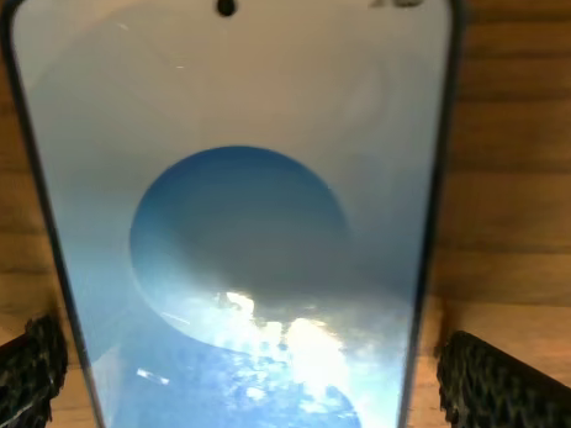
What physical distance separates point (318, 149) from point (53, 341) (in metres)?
0.075

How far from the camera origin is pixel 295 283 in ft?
0.297

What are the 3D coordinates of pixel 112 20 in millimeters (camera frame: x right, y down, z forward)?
(-30, -34, 68)

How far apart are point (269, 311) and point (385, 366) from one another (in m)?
0.033

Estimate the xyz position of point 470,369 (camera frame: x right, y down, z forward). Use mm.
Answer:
(40, 34, 90)

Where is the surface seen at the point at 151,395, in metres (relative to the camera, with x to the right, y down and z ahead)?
(-0.035, 0.046, 0.100)

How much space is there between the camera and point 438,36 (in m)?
0.074

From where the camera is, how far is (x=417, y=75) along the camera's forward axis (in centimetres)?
7.6

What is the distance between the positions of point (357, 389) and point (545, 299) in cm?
4.9

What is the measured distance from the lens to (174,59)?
0.232 feet

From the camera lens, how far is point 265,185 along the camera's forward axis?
81mm

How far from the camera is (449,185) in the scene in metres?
0.084

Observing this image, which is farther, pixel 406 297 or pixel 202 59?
pixel 406 297

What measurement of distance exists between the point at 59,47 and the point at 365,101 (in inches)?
2.24

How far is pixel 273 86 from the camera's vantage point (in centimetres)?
7.4

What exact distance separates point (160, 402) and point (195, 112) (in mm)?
74

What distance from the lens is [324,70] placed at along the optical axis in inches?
2.92

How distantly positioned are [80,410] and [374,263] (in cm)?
8.4

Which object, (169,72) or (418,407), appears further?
(418,407)

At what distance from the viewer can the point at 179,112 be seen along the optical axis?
0.245 ft
